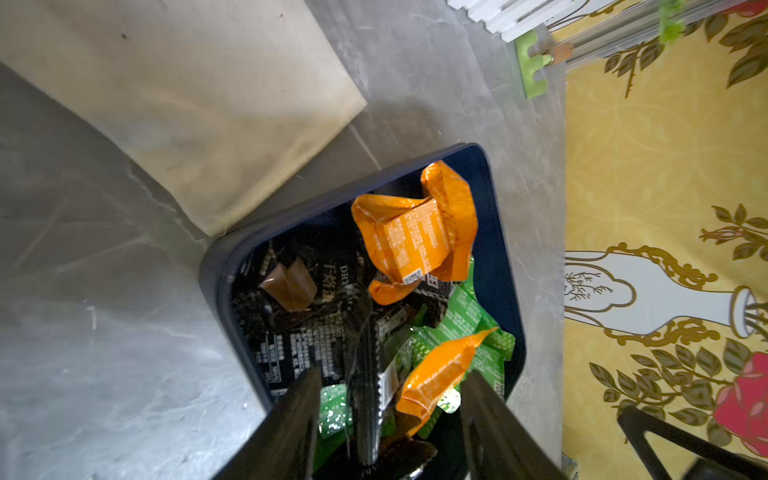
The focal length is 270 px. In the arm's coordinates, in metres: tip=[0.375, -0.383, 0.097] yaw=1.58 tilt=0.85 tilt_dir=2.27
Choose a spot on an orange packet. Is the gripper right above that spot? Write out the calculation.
Orange packet: pixel (441, 371)
Where the gripper would land: (354, 365)
Offset right in the picture ≈ 0.060 m
Offset up in the picture ≈ -0.020 m
Picture right, in the arm's axes = (cos(yaw), sin(yaw)) = (cos(1.58), sin(1.58)) = (-0.009, 1.000)
Picture up, in the arm's axes = (-sin(yaw), cos(yaw)) = (-1.000, -0.009)
Move = offset right * picture right + offset up * picture up = 0.060 * (-0.009, 1.000) + (-0.020) * (-1.000, -0.009) = (0.019, 0.060) m
Target = tip + move = (0.375, -0.383) + (0.019, 0.060) = (0.394, -0.323) m
Length of the move = sqrt(0.019^2 + 0.060^2) = 0.063 m
Lined up (within 0.02 m)? 0.063 >= 0.02, so no
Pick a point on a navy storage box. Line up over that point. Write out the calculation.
Navy storage box: pixel (486, 251)
Where the gripper would land: (354, 365)
Offset right in the picture ≈ 0.149 m
Offset up in the picture ≈ 0.041 m
Picture right, in the arm's axes = (cos(yaw), sin(yaw)) = (cos(1.58), sin(1.58)) = (-0.009, 1.000)
Picture up, in the arm's axes = (-sin(yaw), cos(yaw)) = (-1.000, -0.009)
Move = offset right * picture right + offset up * picture up = 0.149 * (-0.009, 1.000) + 0.041 * (-1.000, -0.009) = (-0.042, 0.149) m
Target = tip + move = (0.375, -0.383) + (-0.042, 0.149) = (0.333, -0.234) m
Length of the move = sqrt((-0.042)^2 + 0.149^2) = 0.155 m
Lined up before the move (within 0.02 m)? 0.155 >= 0.02, so no
